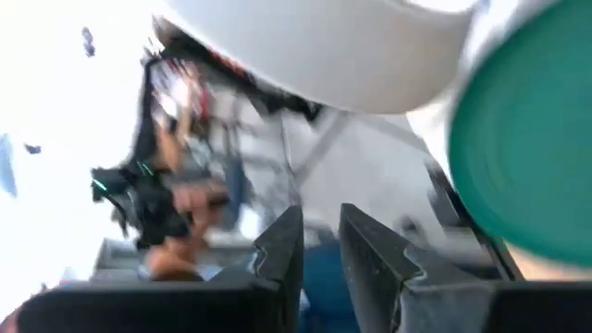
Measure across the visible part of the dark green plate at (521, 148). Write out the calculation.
True span ≈ 22.4 cm
Edge pixels: (520, 30), (520, 246)
Span in pixels = 246 - 30 = 216 px
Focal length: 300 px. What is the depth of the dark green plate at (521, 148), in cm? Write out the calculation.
Depth = focal length * true span / span in pixels = 300 * 22.4 / 216 = 31.1 cm
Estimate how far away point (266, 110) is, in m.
0.758
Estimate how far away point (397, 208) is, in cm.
142.9
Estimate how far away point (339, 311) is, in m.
0.817
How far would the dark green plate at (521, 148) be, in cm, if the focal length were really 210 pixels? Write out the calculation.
Depth = focal length * true span / span in pixels = 210 * 22.4 / 216 = 21.8 cm
